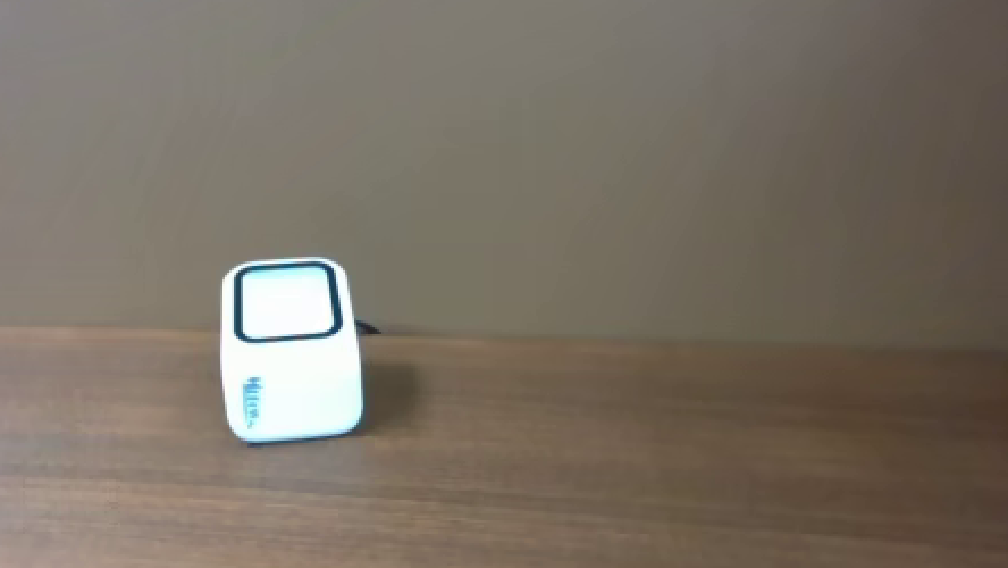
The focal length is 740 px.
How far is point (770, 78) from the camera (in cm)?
52.1
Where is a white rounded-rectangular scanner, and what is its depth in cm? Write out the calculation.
Location: (287, 316)
Endpoints: (222, 355), (358, 343)
Size in pixels = sqrt((358 - 222)^2 + (355 - 343)^2) = 137 px
Actual size: about 8.8 cm
Depth = focal length * actual size / size in pixels = 740 * 8.8 / 137 = 47.5 cm
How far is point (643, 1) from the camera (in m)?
0.509
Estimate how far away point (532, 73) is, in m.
0.540
